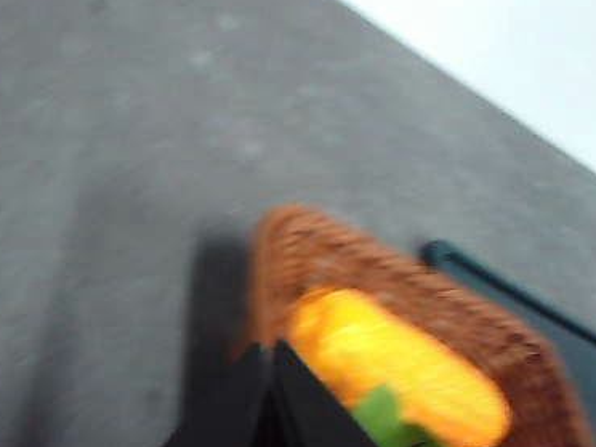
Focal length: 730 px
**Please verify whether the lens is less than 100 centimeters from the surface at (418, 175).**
Yes.

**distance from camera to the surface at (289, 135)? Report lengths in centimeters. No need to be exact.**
51 centimeters.

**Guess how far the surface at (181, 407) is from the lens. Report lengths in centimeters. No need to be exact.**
31 centimeters.

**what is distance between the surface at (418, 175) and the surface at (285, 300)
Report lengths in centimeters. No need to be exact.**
32 centimeters.

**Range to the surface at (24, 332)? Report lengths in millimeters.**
280 millimeters.

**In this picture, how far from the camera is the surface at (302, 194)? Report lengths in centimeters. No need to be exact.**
47 centimeters.

